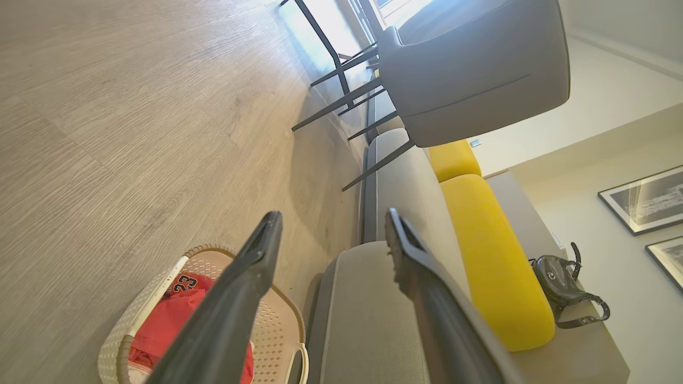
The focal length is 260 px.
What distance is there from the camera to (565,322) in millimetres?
1274

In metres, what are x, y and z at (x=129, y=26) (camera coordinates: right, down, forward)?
(-0.511, -0.382, 0.611)

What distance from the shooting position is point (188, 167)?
0.609m

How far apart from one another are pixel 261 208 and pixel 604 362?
1.640m

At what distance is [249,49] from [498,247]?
1615mm

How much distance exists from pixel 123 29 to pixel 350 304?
2.814ft

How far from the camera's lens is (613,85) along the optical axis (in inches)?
90.00

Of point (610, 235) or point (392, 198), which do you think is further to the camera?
point (610, 235)

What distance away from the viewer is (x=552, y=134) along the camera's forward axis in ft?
7.554

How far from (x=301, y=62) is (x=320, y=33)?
0.719 feet

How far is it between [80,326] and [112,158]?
287 mm

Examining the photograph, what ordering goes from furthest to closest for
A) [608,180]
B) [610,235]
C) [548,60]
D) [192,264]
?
1. [608,180]
2. [610,235]
3. [548,60]
4. [192,264]

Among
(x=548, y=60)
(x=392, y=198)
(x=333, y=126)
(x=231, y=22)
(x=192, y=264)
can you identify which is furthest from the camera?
(x=333, y=126)

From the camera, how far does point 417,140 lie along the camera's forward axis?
3.587ft

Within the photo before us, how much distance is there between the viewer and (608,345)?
1119 mm

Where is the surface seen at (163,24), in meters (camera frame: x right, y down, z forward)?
(-0.488, -0.439, 0.698)

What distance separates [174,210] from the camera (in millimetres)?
538

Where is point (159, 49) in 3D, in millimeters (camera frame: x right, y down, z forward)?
(-468, -347, 662)

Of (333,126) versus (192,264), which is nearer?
(192,264)

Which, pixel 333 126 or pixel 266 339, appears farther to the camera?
pixel 333 126

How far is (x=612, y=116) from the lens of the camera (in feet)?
6.831

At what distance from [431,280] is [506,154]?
283.8cm

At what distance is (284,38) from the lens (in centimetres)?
134.6
